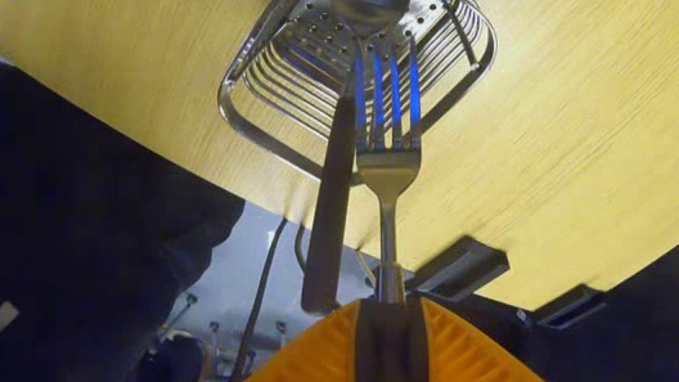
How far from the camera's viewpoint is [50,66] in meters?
0.286

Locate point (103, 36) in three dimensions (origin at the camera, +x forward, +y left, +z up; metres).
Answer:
(0.257, 0.180, 0.121)

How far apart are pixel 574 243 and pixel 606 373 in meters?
0.326

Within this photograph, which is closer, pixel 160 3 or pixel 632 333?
pixel 160 3

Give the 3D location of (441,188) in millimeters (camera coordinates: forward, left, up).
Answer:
(308, -76, 1)

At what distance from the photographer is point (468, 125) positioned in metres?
0.263

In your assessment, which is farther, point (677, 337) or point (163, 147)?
point (677, 337)

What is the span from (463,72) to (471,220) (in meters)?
0.148

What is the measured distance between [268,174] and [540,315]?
33.9 cm

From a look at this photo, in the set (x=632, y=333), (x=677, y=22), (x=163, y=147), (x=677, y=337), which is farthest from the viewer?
(x=632, y=333)

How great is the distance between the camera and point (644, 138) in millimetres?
243

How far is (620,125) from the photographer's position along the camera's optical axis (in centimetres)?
24.0

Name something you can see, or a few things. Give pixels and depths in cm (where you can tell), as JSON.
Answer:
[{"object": "round wooden table", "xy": [593, 45], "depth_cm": 20.4}, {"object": "wire cutlery holder", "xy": [284, 73]}]

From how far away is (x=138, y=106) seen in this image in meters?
0.303

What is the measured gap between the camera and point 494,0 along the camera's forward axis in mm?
199

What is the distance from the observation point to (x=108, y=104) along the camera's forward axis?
310 millimetres

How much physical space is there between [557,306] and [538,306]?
25mm

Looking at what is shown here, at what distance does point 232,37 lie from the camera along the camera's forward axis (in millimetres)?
244
